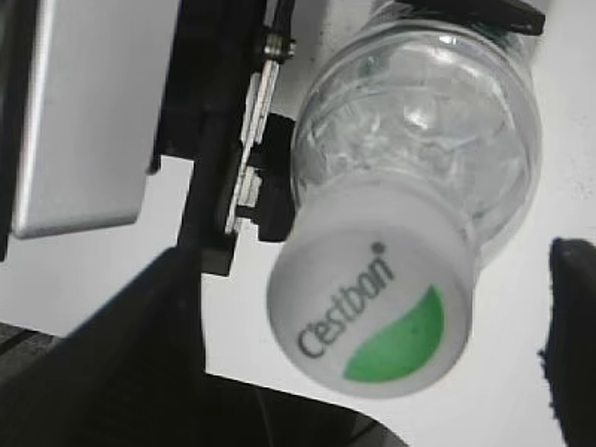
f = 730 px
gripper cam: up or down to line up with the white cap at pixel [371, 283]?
The answer is up.
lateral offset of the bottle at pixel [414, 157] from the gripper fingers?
Roughly 0.9cm right.
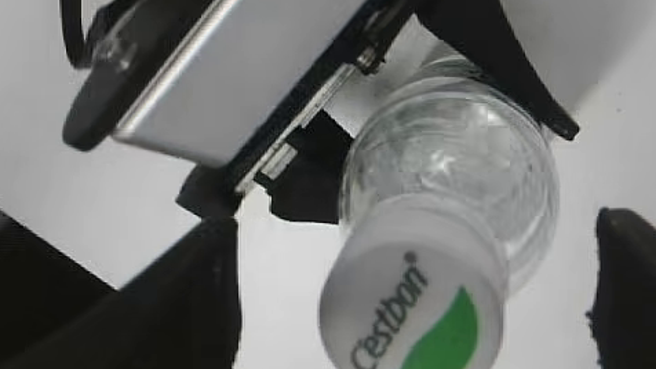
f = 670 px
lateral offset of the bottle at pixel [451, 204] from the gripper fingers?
Roughly 0.6cm right.
